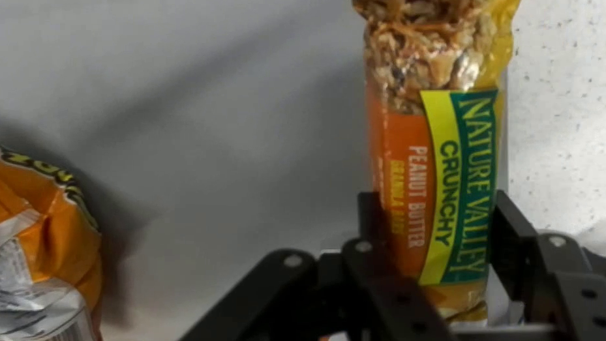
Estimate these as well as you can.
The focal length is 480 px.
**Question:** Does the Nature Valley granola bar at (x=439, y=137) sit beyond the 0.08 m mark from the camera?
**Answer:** Yes

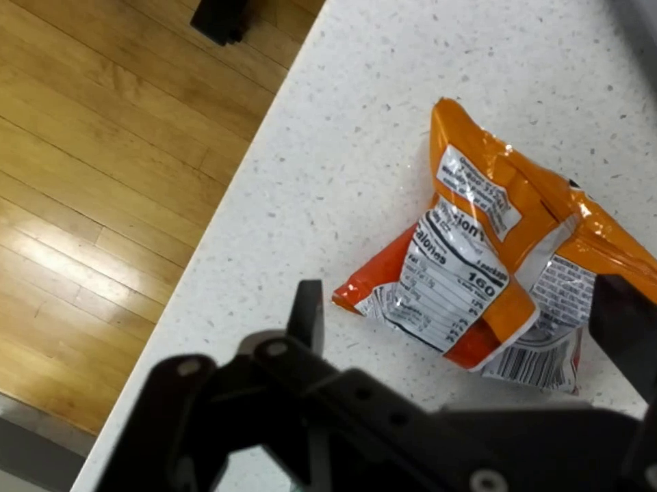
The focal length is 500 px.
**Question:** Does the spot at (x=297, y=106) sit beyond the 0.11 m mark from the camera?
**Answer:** Yes

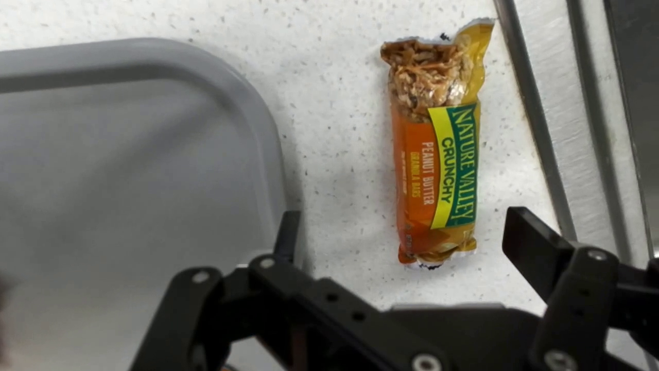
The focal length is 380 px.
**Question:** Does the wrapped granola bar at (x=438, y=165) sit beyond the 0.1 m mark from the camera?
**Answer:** Yes

